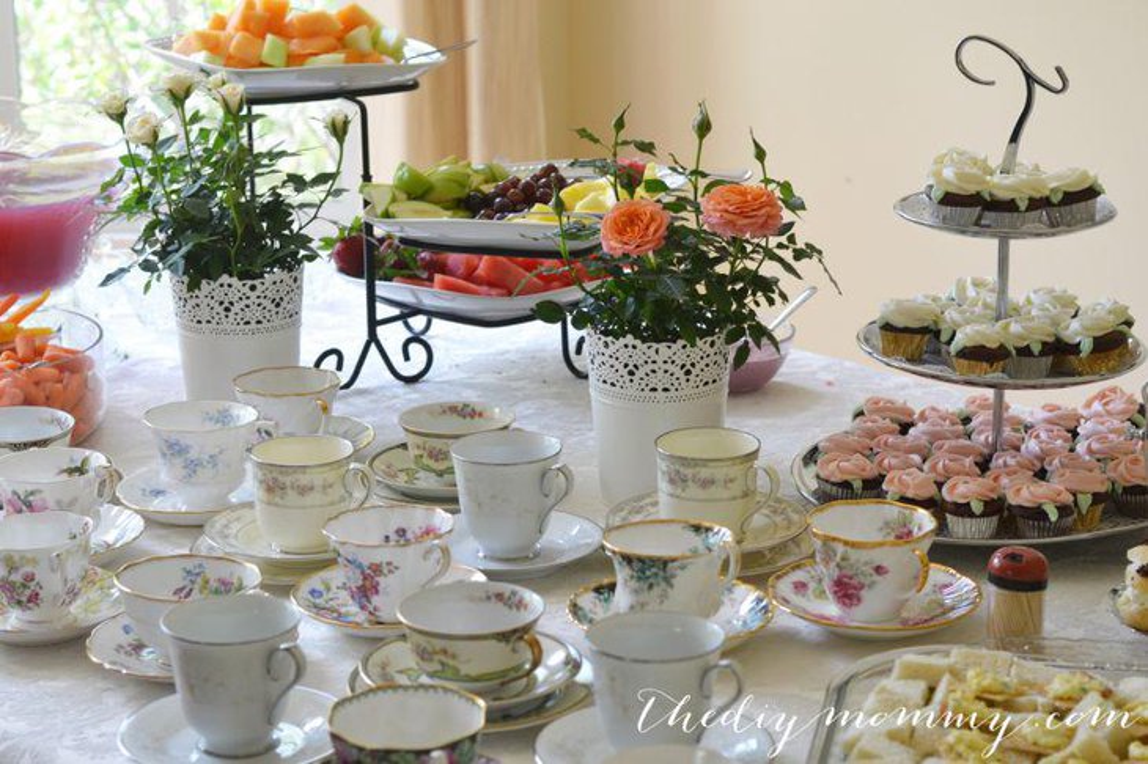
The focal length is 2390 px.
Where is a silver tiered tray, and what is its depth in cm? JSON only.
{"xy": [986, 381], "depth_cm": 178.2}
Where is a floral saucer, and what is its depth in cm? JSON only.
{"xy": [496, 698], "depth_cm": 151.0}
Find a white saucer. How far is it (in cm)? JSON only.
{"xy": [912, 620], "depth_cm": 163.8}
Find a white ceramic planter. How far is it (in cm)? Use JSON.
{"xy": [650, 403], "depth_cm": 186.5}
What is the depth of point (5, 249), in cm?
219.7
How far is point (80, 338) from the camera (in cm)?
212.6
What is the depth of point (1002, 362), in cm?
181.0
